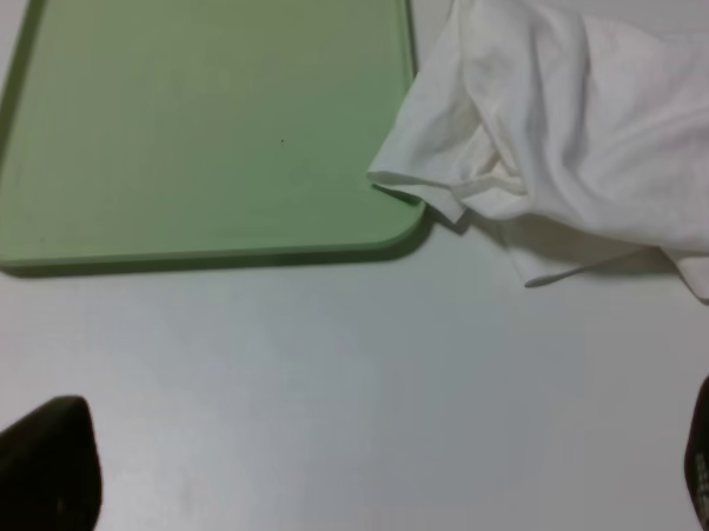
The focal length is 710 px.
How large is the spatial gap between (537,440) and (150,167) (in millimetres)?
247

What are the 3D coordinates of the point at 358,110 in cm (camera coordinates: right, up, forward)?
(0.2, 9.1, 41.7)

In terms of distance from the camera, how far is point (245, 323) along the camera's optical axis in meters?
0.351

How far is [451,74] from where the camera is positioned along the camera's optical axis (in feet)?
1.267

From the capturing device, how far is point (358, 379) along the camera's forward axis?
1.103 feet

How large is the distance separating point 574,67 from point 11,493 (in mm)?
359

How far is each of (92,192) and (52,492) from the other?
321mm

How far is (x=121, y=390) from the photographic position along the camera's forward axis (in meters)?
0.334

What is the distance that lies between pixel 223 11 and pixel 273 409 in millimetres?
262

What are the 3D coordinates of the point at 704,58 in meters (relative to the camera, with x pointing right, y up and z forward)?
(0.191, 0.113, 0.390)

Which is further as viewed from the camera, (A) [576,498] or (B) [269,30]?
(B) [269,30]

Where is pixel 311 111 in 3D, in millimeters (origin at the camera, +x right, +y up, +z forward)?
(-25, 90, 415)

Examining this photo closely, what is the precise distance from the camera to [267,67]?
43.1cm

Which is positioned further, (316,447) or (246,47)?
(246,47)

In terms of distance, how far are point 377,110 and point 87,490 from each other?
351 millimetres

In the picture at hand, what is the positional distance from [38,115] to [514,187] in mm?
270

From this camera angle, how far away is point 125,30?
445 millimetres

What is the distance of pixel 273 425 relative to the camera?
325 mm

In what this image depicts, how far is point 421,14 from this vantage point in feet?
1.511

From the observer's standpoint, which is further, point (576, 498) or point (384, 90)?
point (384, 90)

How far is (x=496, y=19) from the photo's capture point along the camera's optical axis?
382 mm
